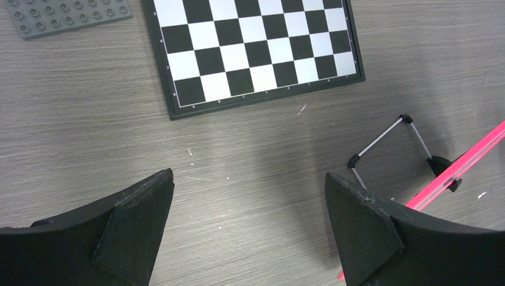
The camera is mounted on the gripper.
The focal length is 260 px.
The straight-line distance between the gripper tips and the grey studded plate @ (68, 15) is 0.329 m.
